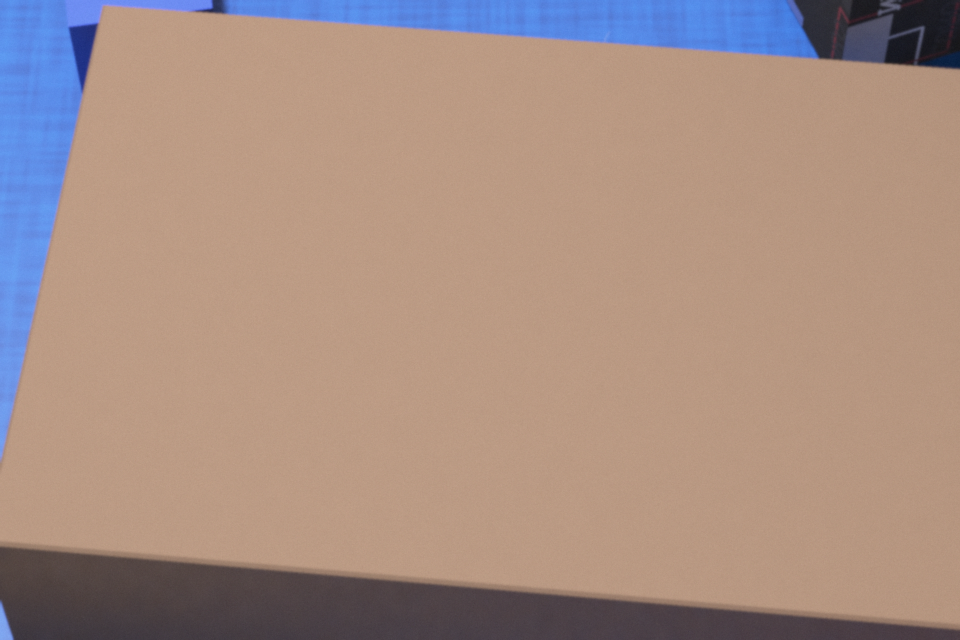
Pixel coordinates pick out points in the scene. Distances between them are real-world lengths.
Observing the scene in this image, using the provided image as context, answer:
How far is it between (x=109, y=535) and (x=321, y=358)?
61mm

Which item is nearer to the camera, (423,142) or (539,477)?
(539,477)

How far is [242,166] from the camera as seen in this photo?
24.53 inches

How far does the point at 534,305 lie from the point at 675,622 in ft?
0.258

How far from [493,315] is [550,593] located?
68 mm

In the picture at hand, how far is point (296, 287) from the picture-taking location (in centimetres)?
60.5

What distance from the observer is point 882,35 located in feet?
2.239

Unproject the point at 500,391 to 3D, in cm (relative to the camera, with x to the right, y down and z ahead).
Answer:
(0.4, 1.5, 59.0)

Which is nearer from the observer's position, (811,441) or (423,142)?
(811,441)

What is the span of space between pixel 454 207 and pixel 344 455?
68 millimetres

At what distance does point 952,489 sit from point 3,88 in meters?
0.267

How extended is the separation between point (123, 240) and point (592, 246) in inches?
4.10

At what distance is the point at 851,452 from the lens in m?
0.582

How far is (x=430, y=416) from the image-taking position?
1.926ft

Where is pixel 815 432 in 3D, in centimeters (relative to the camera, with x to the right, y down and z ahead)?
(7.1, 2.4, 58.5)

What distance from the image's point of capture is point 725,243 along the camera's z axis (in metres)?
0.611

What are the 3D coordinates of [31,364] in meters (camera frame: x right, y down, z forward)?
(-0.097, 0.010, 0.595)

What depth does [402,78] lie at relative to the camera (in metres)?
0.636

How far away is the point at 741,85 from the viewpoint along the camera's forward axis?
25.00 inches

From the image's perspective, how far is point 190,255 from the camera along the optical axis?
61.0cm

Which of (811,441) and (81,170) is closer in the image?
(811,441)
